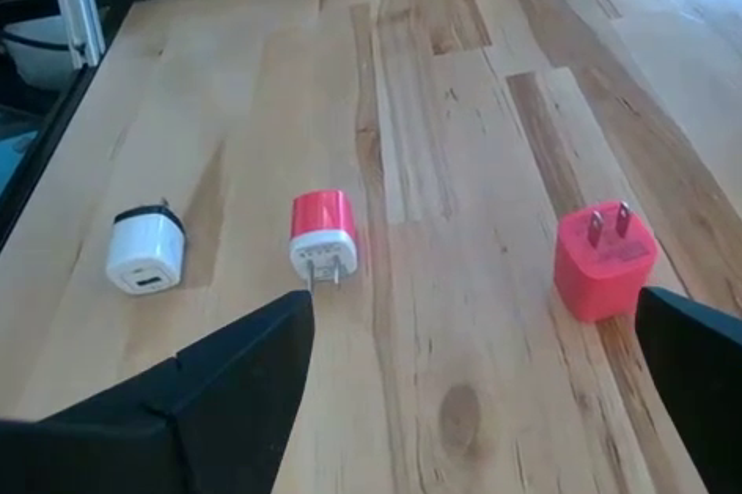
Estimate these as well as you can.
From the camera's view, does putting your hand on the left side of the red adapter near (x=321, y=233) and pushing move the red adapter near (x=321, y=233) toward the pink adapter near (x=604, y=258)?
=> yes
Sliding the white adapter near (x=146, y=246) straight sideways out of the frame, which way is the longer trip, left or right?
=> right
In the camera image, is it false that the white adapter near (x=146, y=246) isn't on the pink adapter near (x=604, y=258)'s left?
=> yes
